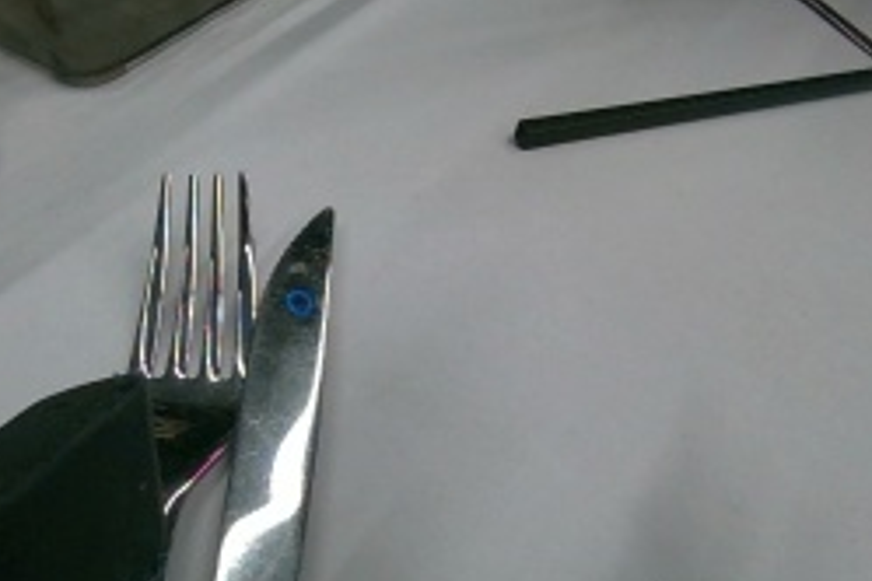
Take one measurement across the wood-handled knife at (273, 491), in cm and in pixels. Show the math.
Physical size ~ 1.3 cm
Edge pixels: (229, 487), (306, 495)
Apparent size = sqrt((306 - 229)**2 + (495 - 487)**2) = 77 px
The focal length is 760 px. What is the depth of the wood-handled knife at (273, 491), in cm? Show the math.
Depth = focal length * physical size / apparent size = 760 * 1.3 / 77 = 12.8 cm
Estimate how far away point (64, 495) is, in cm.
6.8
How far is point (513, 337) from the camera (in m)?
0.17
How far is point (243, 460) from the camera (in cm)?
13.4
